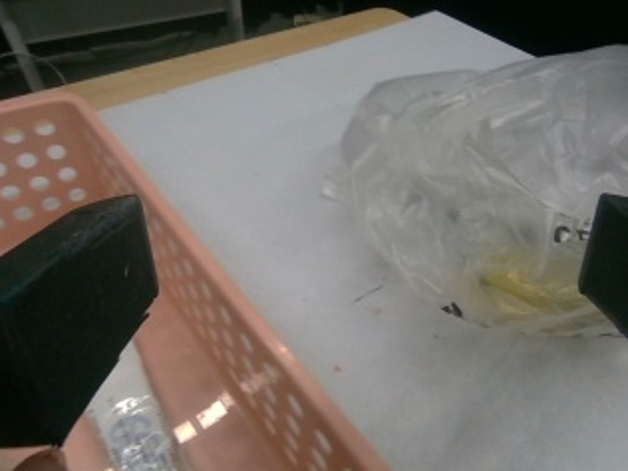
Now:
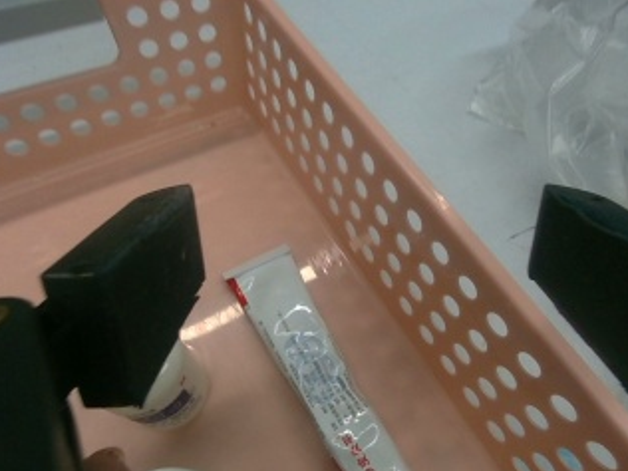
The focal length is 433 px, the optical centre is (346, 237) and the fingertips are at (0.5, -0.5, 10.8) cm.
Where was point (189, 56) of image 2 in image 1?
[40, 173]
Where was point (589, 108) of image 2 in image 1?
[394, 179]
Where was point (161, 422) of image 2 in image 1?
out of view
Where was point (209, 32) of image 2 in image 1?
[59, 151]
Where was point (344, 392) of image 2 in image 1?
[165, 467]
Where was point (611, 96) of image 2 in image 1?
[406, 168]
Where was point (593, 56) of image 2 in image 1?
[387, 138]
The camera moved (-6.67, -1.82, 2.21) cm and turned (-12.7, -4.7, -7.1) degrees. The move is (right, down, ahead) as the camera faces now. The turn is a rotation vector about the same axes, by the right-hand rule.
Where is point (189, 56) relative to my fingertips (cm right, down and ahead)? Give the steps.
In image 1: (40, 173)
Lens distortion: small
With the camera's turn undone = (40, 173) rotated by (12.7, 4.7, 7.1) degrees = (88, 40)
Disparity in x = 88 - 189 = -101 px
Pixels from centre = 88 - 346 = -258 px
Depth = (focal length * move right - pixels from centre * move ahead) / disparity = (433 * (-6.67) - (-258) * 2.21) / (-101) = (-2888.11 - (-570.18)) / (-101) = -2317.93 / (-101) = 22.9 cm
Right of the camera = (x - centre x) * depth / focal length = (189 - 346) * 22.9 / 433 = -8.3 cm
Down from the camera = (y - centre y) * depth / focal length = (56 - 237) * 22.9 / 433 = -9.6 cm
From the fingertips = (right, down, depth) - fingertips = (-8.3, -9.6, 22.9) - (0.5, -0.5, 10.8) = (-8.8, -9.1, 12.1) cm
Between the fingers? no
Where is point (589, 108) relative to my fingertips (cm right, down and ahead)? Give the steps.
In image 1: (394, 179)
Lens distortion: small
With the camera's turn undone = (394, 179) rotated by (12.7, 4.7, 7.1) degrees = (448, 85)
Disparity in x = 448 - 589 = -141 px
Pixels from centre = 448 - 346 = 102 px
Depth = (focal length * move right - pixels from centre * move ahead) / disparity = (433 * (-6.67) - 102 * 2.21) / (-141) = (-2888.11 - 225.42) / (-141) = -3113.53 / (-141) = 22.1 cm
Right of the camera = (x - centre x) * depth / focal length = (589 - 346) * 22.1 / 433 = 12.4 cm
Down from the camera = (y - centre y) * depth / focal length = (108 - 237) * 22.1 / 433 = -6.6 cm
From the fingertips = (right, down, depth) - fingertips = (12.4, -6.6, 22.1) - (0.5, -0.5, 10.8) = (11.9, -6.1, 11.3) cm
Between the fingers? no
